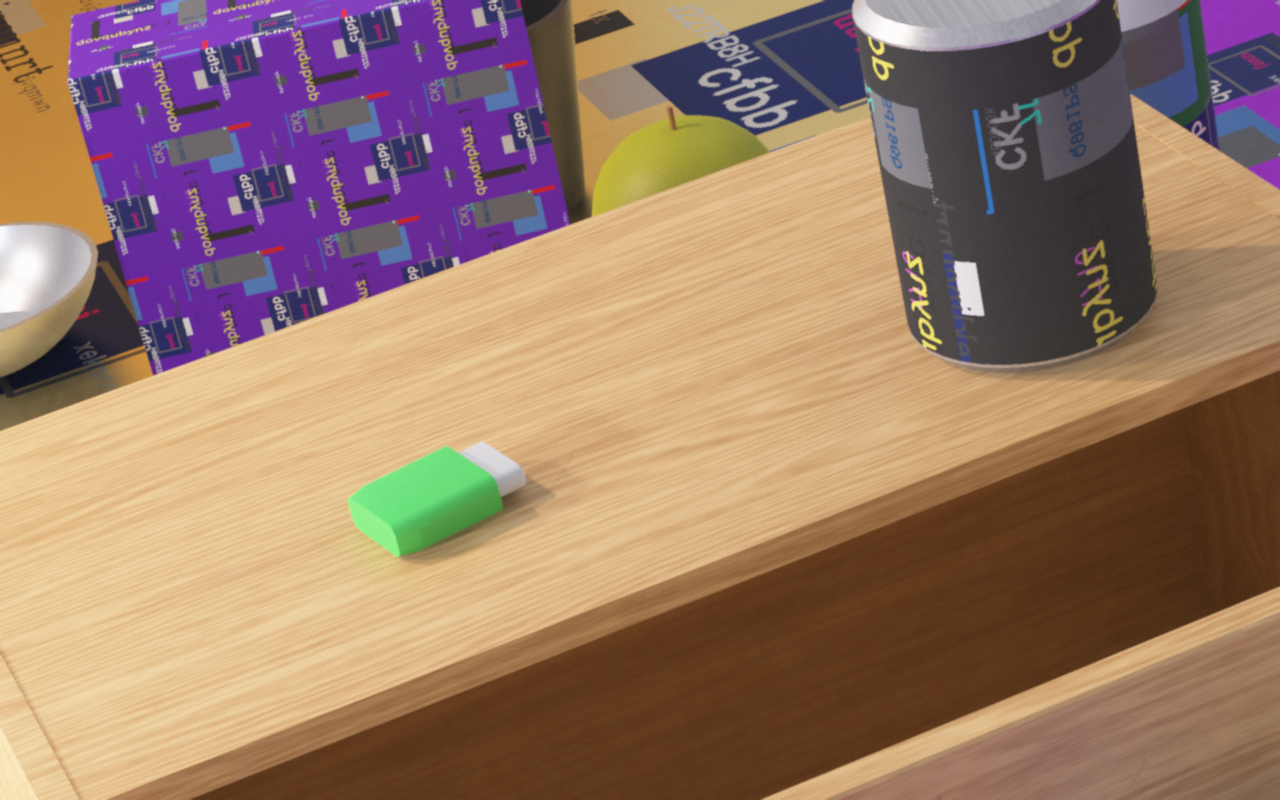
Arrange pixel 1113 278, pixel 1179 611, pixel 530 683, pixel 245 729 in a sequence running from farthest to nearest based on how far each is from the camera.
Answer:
1. pixel 1179 611
2. pixel 530 683
3. pixel 1113 278
4. pixel 245 729

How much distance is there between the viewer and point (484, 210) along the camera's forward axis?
1.379 metres

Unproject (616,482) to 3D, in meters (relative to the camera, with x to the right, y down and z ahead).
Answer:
(-0.007, 0.024, 1.075)

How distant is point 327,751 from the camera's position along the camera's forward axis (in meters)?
1.143

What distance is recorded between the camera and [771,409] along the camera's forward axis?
3.589ft

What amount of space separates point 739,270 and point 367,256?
0.808ft

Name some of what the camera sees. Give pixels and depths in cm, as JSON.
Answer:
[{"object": "can", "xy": [1009, 176], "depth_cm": 104.9}]

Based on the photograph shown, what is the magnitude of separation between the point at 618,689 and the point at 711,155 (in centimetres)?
37.7

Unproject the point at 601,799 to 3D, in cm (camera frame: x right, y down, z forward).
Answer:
(-1.2, 12.6, 118.9)

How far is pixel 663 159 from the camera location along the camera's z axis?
1500 millimetres

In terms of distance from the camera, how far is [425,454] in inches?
43.71

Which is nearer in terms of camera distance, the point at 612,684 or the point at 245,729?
the point at 245,729

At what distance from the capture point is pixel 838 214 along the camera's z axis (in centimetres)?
119.5

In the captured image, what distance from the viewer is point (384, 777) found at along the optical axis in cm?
115.4

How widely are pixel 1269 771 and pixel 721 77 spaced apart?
0.787 m

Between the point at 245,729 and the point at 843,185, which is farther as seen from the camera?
the point at 843,185

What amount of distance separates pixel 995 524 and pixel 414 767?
20.3cm

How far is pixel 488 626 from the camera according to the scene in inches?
40.17
